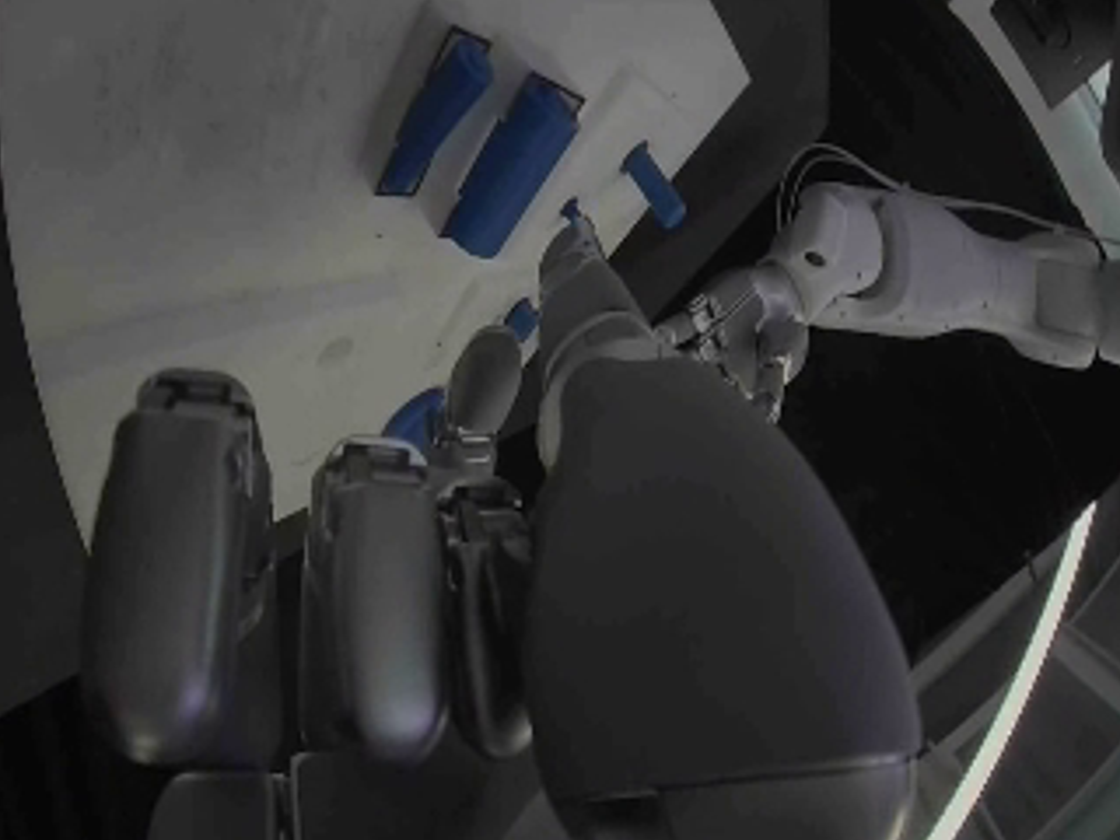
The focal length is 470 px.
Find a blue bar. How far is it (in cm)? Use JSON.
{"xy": [463, 71], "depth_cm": 12.8}
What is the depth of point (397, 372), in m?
0.307
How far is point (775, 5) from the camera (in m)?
0.244
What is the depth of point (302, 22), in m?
0.105
